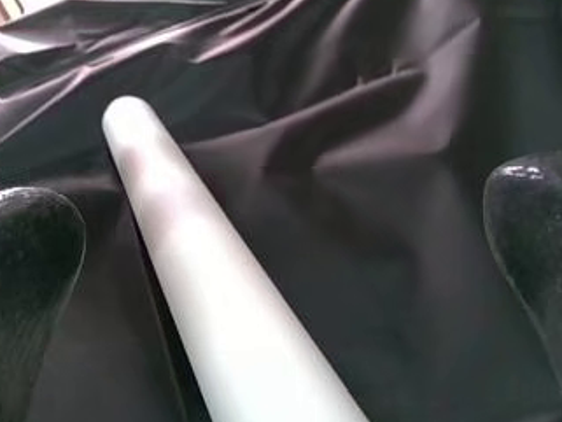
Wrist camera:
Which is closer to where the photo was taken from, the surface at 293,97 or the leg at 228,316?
The leg at 228,316

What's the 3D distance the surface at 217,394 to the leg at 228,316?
Roughly 23 millimetres

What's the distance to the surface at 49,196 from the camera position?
Roughly 95 millimetres

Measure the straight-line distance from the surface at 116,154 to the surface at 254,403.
Roughly 165 millimetres

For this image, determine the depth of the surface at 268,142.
Roughly 326 millimetres

